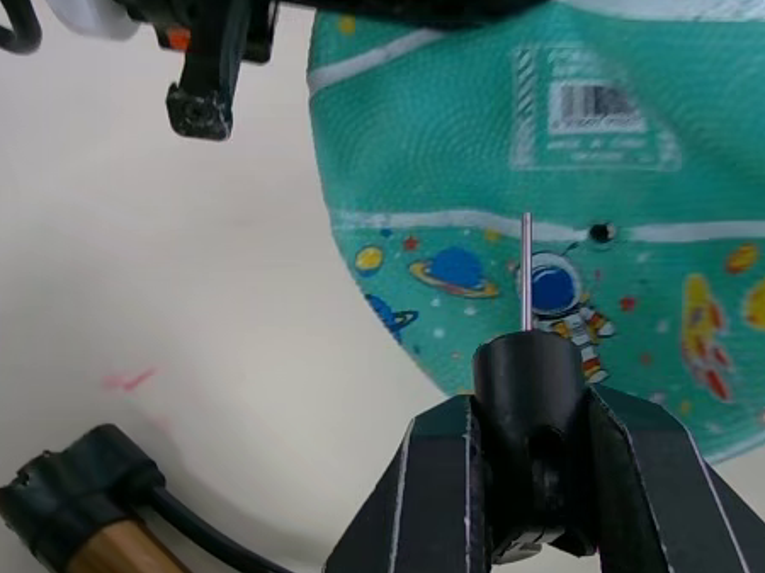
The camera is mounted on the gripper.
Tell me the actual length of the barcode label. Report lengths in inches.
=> 0.8 inches
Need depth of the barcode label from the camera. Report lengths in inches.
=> 6.3 inches
